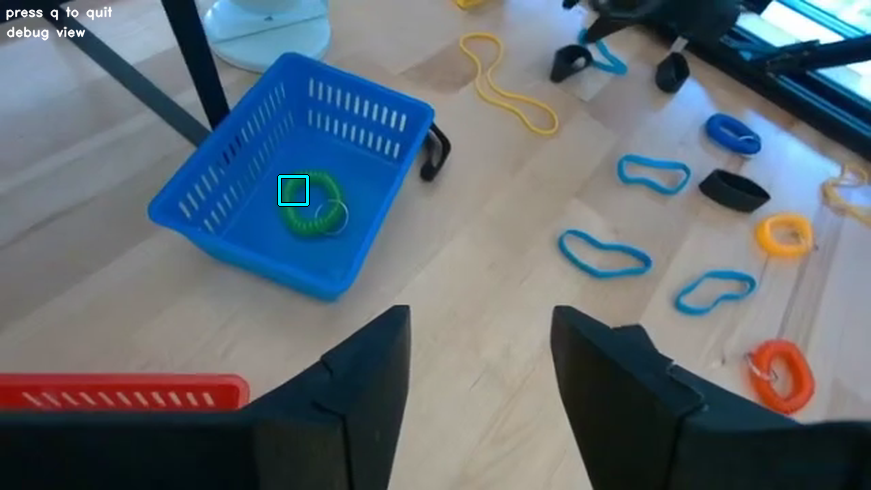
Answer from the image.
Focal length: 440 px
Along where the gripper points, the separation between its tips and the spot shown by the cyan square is 20.4 cm.
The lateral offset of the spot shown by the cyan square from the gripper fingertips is 11.2 cm left.
